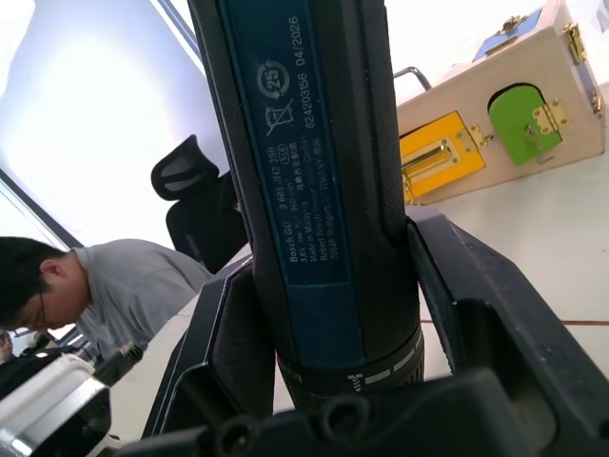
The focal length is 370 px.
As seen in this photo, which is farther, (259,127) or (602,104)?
(602,104)

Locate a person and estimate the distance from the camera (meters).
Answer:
[57, 287], 0.893 meters

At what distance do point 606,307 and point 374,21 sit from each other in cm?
21.7

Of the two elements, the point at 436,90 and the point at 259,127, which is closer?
the point at 259,127

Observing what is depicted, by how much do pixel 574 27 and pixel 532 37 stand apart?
0.030 m

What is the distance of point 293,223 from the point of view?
67 millimetres

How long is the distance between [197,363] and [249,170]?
0.033 meters

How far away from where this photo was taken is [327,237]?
66 mm

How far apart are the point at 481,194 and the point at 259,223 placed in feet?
1.140

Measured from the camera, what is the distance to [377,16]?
60 millimetres

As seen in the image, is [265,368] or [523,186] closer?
[265,368]

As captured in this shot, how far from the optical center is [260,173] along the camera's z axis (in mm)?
65

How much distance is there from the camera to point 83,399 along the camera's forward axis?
0.472ft

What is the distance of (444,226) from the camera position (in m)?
0.075

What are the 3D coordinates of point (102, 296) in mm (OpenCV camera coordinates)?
(-495, 173, 909)

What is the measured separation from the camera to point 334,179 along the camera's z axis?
63mm

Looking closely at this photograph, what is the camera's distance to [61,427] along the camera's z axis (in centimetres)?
13.6

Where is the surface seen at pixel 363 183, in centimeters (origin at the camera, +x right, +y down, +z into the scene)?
(1.0, -0.7, 6.5)
